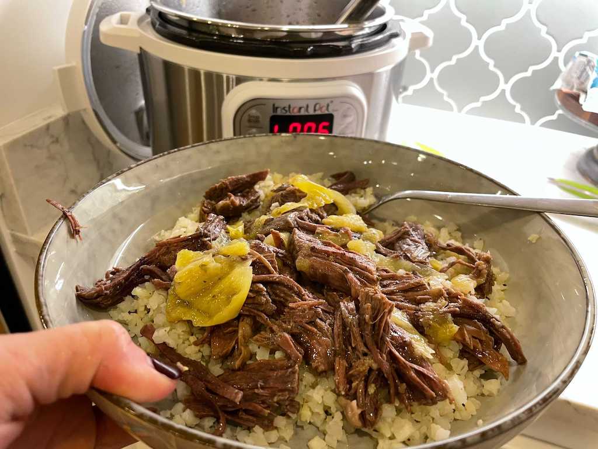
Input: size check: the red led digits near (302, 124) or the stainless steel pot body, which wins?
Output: the stainless steel pot body
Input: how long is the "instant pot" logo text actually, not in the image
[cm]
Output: around 5.7 cm
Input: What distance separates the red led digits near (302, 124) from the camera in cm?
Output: around 68.5 cm
